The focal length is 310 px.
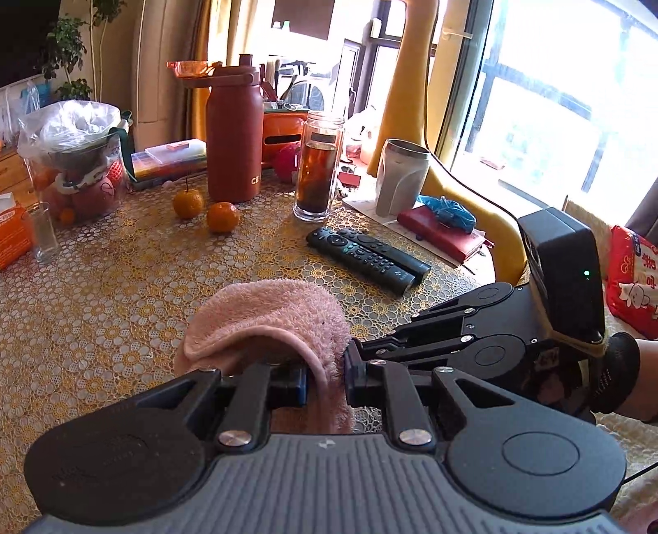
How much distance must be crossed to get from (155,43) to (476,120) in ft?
8.193

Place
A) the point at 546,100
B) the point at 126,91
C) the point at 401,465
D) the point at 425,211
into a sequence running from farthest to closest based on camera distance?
the point at 546,100, the point at 126,91, the point at 425,211, the point at 401,465

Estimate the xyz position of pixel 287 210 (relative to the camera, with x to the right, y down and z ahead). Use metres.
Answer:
(-0.068, -0.116, 0.547)

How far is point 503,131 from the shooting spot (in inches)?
84.80

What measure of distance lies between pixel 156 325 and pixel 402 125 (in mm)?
961

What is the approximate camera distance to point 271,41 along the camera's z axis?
1.498m

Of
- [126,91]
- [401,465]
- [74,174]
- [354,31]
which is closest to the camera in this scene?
[401,465]

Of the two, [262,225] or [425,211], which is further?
[425,211]

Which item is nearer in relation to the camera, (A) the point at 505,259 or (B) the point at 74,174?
(B) the point at 74,174

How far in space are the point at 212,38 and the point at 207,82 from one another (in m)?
1.246

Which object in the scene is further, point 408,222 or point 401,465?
point 408,222

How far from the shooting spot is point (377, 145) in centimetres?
102.9

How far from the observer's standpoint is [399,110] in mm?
917

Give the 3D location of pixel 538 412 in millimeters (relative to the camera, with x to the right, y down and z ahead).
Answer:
(54, 35, 58)

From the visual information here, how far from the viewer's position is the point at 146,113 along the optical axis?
4.488ft

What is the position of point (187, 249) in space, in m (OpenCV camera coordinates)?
(-0.198, -0.035, 0.411)

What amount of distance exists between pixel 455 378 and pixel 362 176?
28.49 inches

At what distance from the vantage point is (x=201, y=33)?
3.622ft

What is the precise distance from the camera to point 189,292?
0.348 metres

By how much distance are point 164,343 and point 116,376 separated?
0.065 meters

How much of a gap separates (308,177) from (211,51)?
4.390 feet

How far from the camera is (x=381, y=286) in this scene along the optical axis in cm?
41.5

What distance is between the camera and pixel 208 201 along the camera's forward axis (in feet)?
1.761
